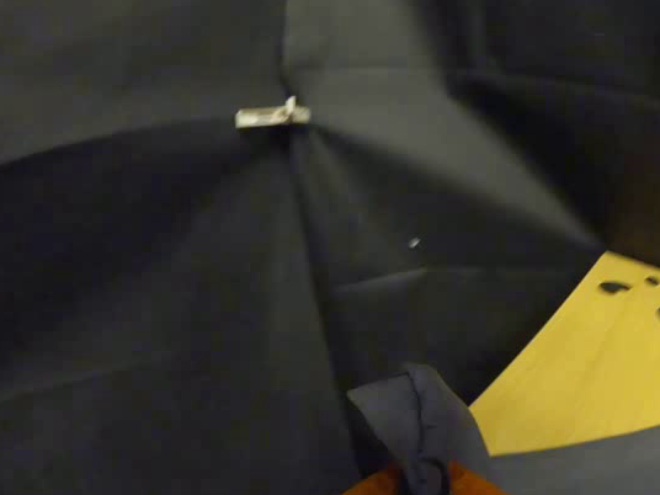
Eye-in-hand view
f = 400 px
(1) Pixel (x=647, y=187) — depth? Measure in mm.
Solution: 397 millimeters, roughly.
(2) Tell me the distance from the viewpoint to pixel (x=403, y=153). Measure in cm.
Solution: Looks like 55.6 centimeters.
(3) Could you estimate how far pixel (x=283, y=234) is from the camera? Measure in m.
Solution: Pixel (x=283, y=234) sits about 0.567 meters away.
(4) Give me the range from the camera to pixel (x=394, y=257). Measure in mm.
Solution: It's roughly 609 millimeters from the lens.
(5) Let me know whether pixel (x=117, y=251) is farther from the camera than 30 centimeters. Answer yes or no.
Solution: Yes
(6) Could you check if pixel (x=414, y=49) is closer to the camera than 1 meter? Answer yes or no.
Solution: Yes
